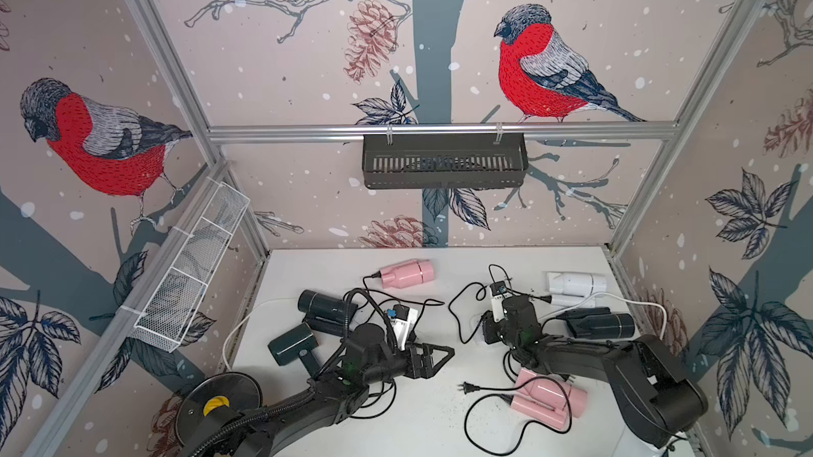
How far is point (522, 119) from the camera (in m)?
0.953
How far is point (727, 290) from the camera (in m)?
0.782
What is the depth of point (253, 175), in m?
1.063
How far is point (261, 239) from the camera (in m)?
1.228
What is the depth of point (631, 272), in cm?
121.8
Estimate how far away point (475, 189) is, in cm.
111.9
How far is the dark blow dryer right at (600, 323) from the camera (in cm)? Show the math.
Actual size ≈ 17.0 cm
Endpoints: (566, 323), (633, 323)
Size in pixels = 633 - 566 = 67 px
Focal length ≈ 370 px
Distance = focal length × actual size / size in pixels = 370 × 17.0 / 67 = 93.9 cm
